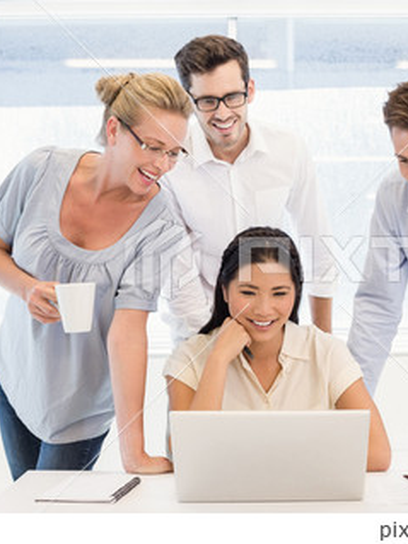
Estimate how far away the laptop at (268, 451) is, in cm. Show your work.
Endpoints: (172, 456), (367, 454)
Real size ~ 24.8 cm
Size in the image = sqrt((367 - 172)**2 + (456 - 454)**2) = 195 px
Focal length ~ 790 px
Distance from the camera = focal length * real size / size in the image = 790 * 24.8 / 195 = 100.5 cm
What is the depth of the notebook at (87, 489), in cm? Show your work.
Endpoints: (34, 500), (140, 479)
Real size ~ 14.9 cm
Size in the image = sqrt((140 - 34)**2 + (500 - 479)**2) = 108 px
Distance from the camera = focal length * real size / size in the image = 790 * 14.9 / 108 = 109.0 cm
